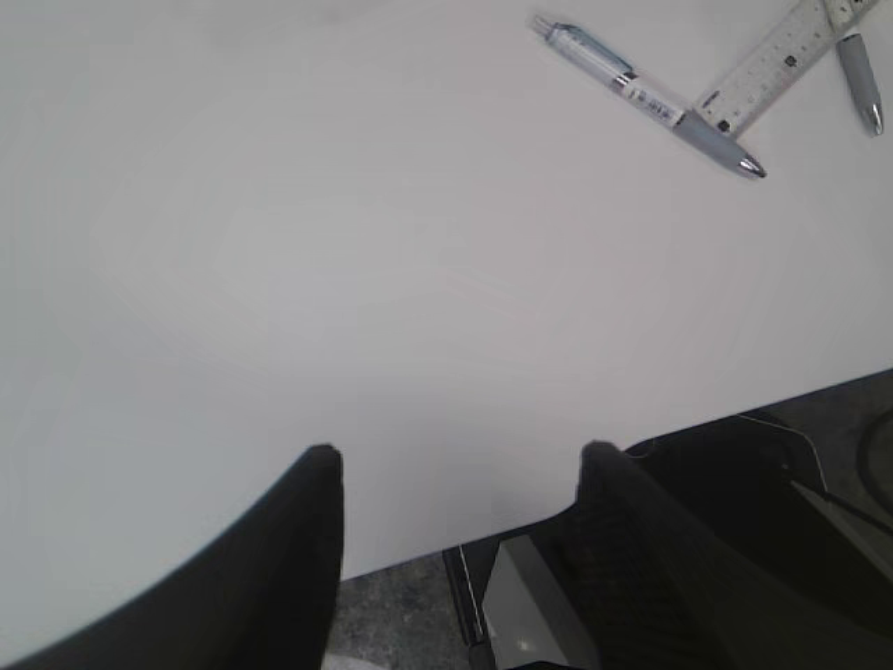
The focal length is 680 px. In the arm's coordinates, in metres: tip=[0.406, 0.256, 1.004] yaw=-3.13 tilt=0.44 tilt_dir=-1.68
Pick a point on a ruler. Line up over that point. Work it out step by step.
Ruler: at (782, 57)
Spot straight below the gripper: (428, 404)
Error right in the image ≈ 0.189 m
Error up in the image ≈ 0.188 m
Image right, in the arm's axes = (cos(yaw), sin(yaw)) = (cos(-3.13), sin(-3.13)) = (-1.000, -0.012)
Image up, in the arm's axes = (-sin(yaw), cos(yaw)) = (0.012, -1.000)
Move = error right * image right + error up * image up = 0.189 * (-1.000, -0.012) + 0.188 * (0.012, -1.000) = (-0.187, -0.190) m
Goal = tip + move = (0.406, 0.256) + (-0.187, -0.190) = (0.219, 0.066) m
Length of the move = sqrt((-0.187)^2 + (-0.190)^2) = 0.267 m
Lined up before moving (within 0.02 m)? 0.267 >= 0.02, so no
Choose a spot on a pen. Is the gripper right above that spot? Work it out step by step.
Pen: at (642, 95)
Spot straight below the gripper: (428, 404)
Error right in the image ≈ 0.111 m
Error up in the image ≈ 0.164 m
Image right, in the arm's axes = (cos(yaw), sin(yaw)) = (cos(-3.13), sin(-3.13)) = (-1.000, -0.012)
Image up, in the arm's axes = (-sin(yaw), cos(yaw)) = (0.012, -1.000)
Move = error right * image right + error up * image up = 0.111 * (-1.000, -0.012) + 0.164 * (0.012, -1.000) = (-0.109, -0.165) m
Goal = tip + move = (0.406, 0.256) + (-0.109, -0.165) = (0.297, 0.091) m
Length of the move = sqrt((-0.109)^2 + (-0.165)^2) = 0.198 m
Lined up (within 0.02 m)? 0.198 >= 0.02, so no
